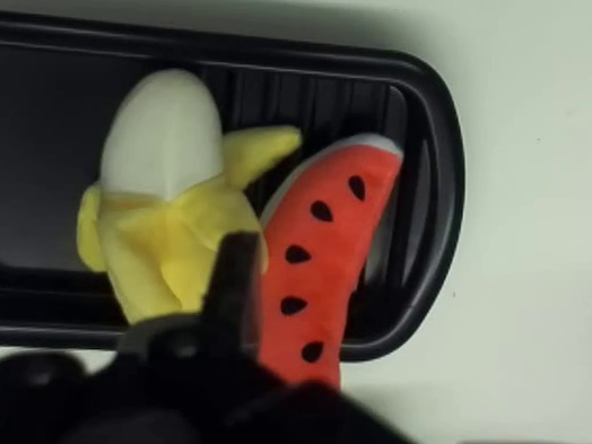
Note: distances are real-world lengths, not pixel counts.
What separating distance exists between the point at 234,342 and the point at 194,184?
240 mm

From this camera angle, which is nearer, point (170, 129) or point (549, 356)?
point (170, 129)

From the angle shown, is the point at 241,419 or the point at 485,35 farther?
the point at 485,35

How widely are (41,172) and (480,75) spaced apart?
215 millimetres

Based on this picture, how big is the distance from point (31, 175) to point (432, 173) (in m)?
0.188

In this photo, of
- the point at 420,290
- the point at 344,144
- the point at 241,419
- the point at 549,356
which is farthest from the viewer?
the point at 549,356

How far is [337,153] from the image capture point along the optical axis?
14.60 inches

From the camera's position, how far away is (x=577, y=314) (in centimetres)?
44.6

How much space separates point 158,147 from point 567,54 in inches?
8.02

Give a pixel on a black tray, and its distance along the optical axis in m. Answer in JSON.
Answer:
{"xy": [35, 132], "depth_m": 0.387}

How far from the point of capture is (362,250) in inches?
14.73

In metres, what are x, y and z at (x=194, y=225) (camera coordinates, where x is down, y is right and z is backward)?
(0.001, -0.043, -0.352)

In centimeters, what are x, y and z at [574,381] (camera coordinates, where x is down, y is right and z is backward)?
(8.7, 15.3, -45.9)

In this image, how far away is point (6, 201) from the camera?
39.7 centimetres

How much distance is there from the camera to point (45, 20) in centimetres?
34.9

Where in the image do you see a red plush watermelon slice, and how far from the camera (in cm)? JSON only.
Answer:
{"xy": [323, 245], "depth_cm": 36.4}

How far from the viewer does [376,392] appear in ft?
1.475

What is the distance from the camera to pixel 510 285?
43.7 centimetres

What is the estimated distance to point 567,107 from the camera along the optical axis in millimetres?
407

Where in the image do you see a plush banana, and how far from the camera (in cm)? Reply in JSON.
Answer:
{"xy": [162, 136], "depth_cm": 35.1}
